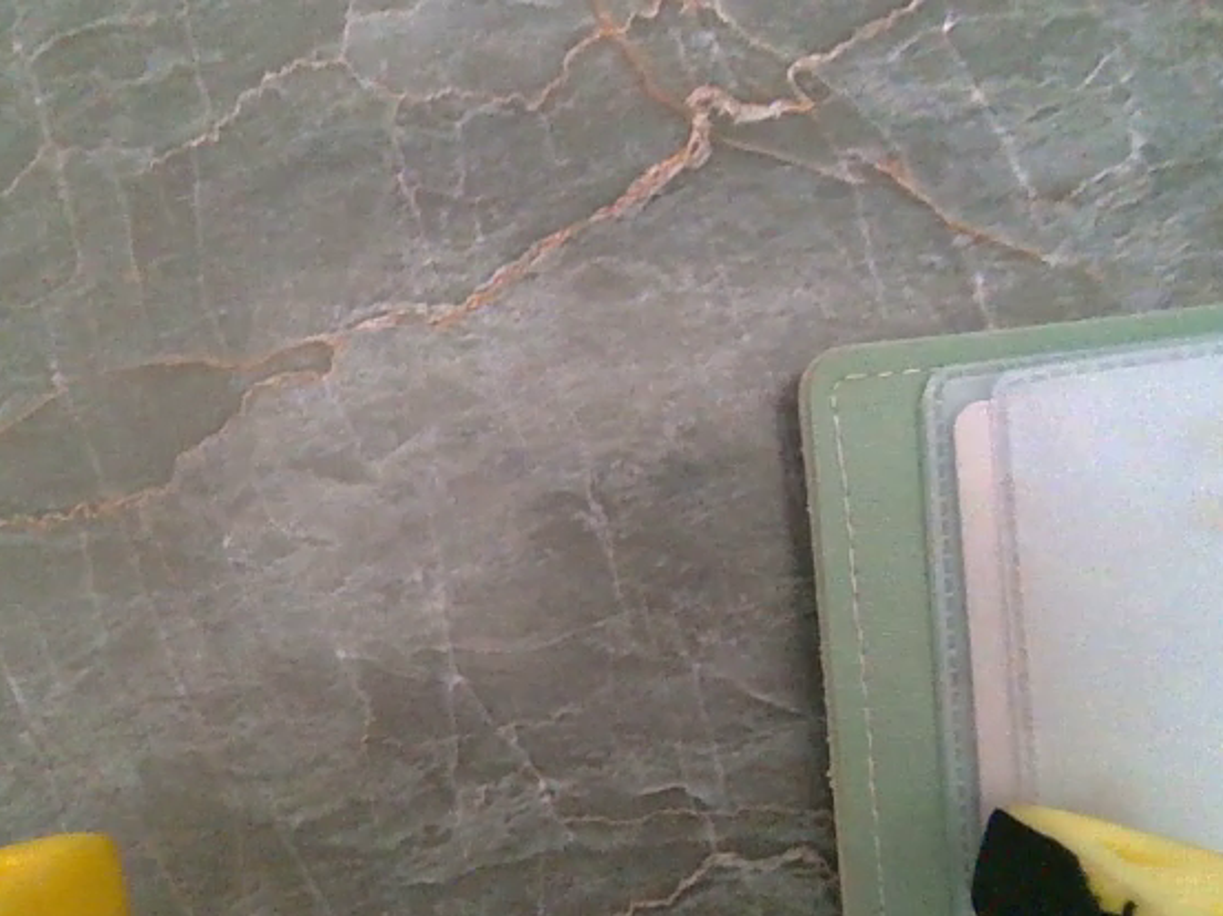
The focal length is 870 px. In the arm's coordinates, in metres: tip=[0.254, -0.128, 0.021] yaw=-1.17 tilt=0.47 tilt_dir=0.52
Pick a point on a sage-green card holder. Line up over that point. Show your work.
Sage-green card holder: pixel (883, 403)
Where the gripper would land: (554, 818)
Gap right in the picture ~ 0.039 m
Gap up in the picture ~ 0.050 m
Picture right, in the arm's axes = (cos(yaw), sin(yaw)) = (cos(-1.17), sin(-1.17)) = (0.390, -0.921)
Picture up, in the arm's axes = (-sin(yaw), cos(yaw)) = (0.921, 0.390)
Move = gap right * picture right + gap up * picture up = 0.039 * (0.390, -0.921) + 0.050 * (0.921, 0.390) = (0.061, -0.016) m
Goal = tip + move = (0.254, -0.128) + (0.061, -0.016) = (0.315, -0.144) m
Distance to move = sqrt(0.061**2 + (-0.016)**2) = 0.063 m
Lined up before the move (within 0.02 m)? 0.063 >= 0.02, so no
